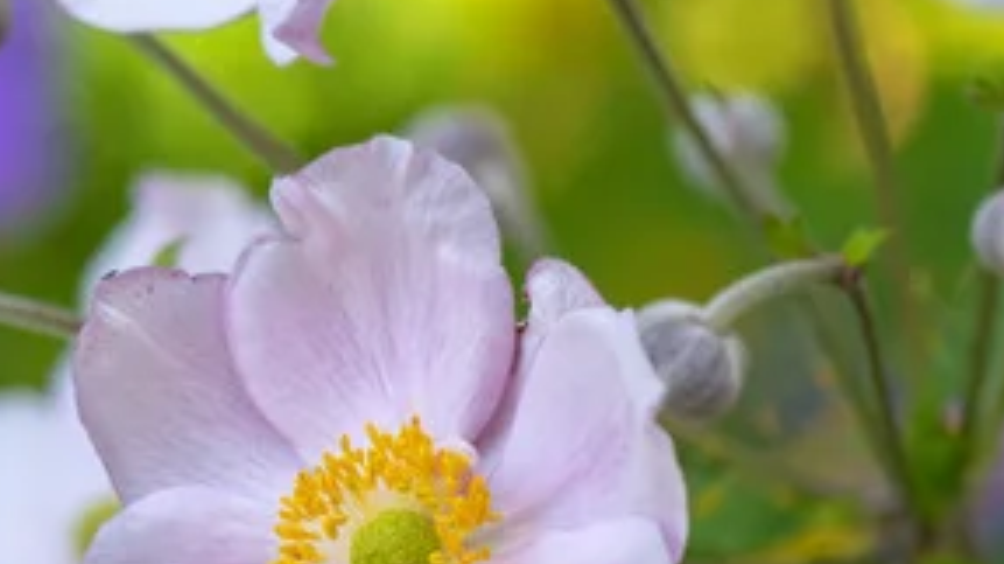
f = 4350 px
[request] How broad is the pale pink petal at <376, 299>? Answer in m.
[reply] 0.021 metres
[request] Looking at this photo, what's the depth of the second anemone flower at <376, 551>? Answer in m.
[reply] 0.334 metres
